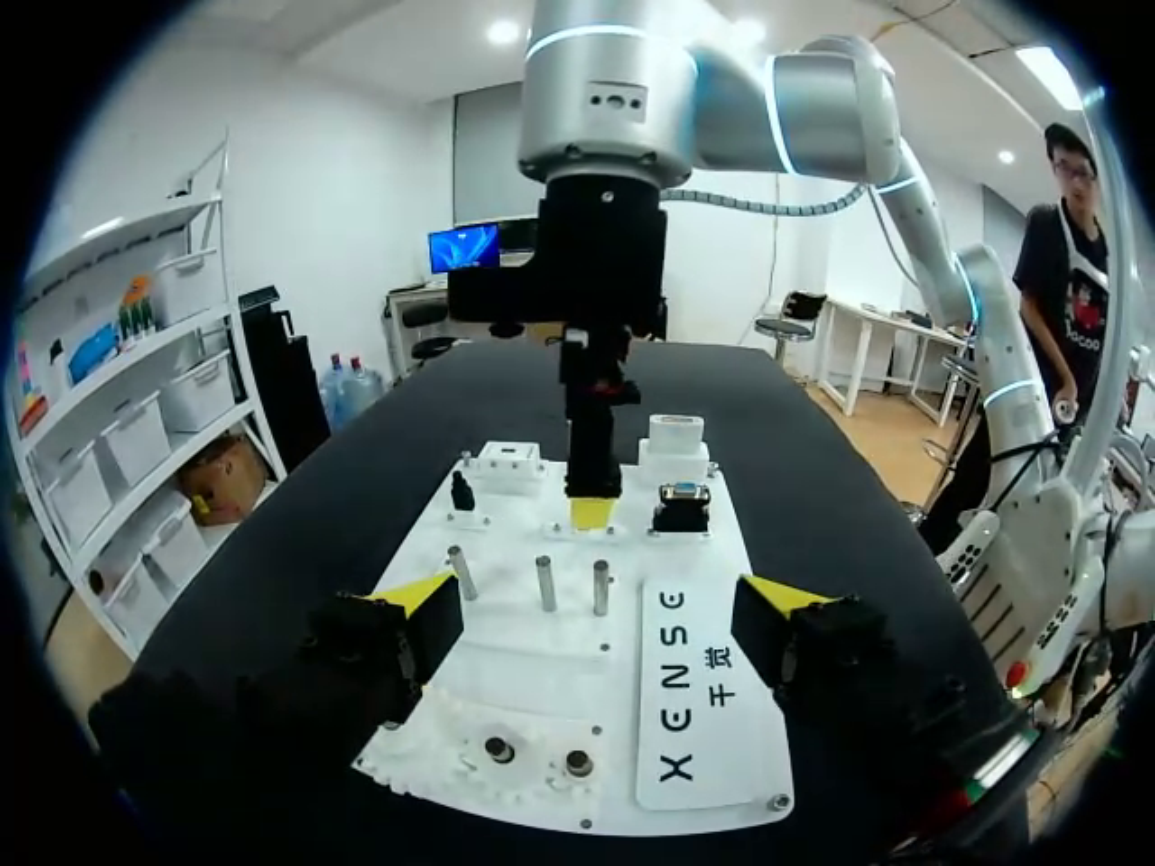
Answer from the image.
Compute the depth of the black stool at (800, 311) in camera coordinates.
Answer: 1909 mm.
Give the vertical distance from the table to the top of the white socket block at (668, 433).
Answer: 63 mm.
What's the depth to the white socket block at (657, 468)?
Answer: 320 mm.
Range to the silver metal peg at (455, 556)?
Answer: 196 mm.
